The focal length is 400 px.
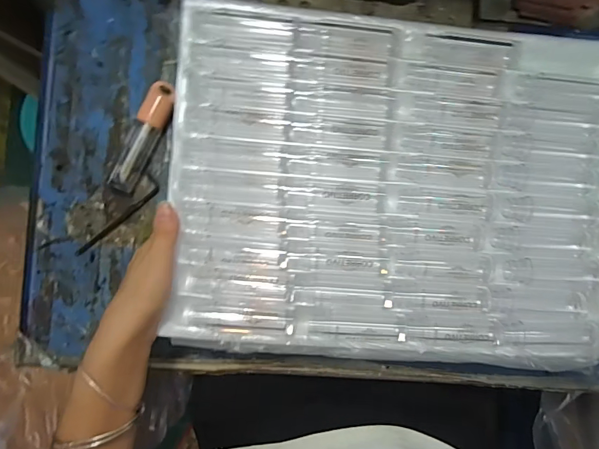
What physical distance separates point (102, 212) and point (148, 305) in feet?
0.506

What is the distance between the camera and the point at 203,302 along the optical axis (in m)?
0.374

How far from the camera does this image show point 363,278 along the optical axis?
1.197 feet

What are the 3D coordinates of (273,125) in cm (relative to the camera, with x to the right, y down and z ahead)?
(-2.0, -8.7, 36.7)

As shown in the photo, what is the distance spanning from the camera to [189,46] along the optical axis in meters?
0.381

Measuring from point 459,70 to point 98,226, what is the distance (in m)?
0.392

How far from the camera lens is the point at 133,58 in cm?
45.5

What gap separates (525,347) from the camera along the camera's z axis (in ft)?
1.120

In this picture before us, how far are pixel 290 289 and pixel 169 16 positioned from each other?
0.258 meters

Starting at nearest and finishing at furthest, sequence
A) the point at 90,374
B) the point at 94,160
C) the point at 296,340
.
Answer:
the point at 90,374 → the point at 296,340 → the point at 94,160

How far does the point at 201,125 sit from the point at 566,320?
0.379m

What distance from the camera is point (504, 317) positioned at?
34.9 cm

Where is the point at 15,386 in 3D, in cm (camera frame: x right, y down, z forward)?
(-45.1, 26.5, 71.9)

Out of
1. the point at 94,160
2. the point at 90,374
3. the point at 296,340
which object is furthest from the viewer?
the point at 94,160

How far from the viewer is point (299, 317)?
36.9cm

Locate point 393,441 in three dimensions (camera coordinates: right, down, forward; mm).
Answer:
(85, 194, 339)

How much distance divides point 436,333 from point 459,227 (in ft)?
0.327

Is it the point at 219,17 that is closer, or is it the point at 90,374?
the point at 90,374

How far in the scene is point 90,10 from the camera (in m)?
0.459

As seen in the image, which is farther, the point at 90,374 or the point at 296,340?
the point at 296,340

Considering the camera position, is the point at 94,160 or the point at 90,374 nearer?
the point at 90,374

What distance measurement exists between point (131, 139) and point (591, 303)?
476 millimetres

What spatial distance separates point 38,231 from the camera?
17.62 inches
